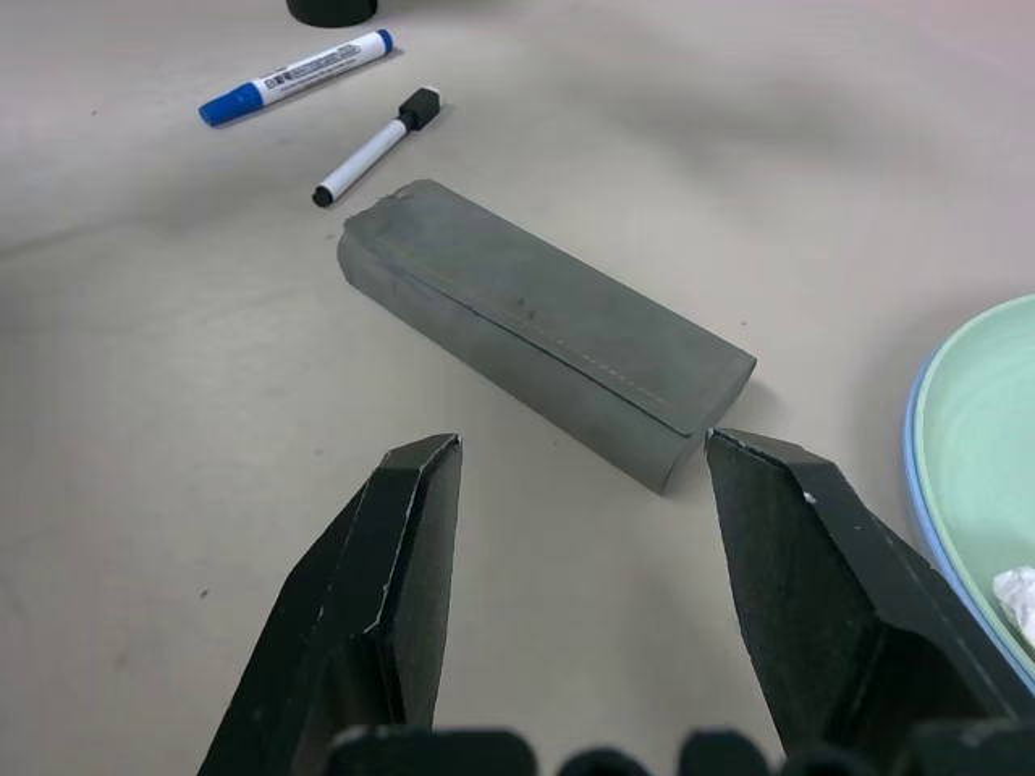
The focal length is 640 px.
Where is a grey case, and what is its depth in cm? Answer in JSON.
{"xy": [605, 362], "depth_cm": 19.6}
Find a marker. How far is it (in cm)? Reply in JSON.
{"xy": [311, 71], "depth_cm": 30.8}
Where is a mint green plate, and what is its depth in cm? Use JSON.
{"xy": [975, 400], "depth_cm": 21.4}
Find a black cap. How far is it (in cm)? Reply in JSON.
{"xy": [422, 105], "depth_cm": 29.5}
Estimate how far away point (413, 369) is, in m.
0.223
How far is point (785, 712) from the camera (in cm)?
7.6
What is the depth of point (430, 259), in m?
0.223
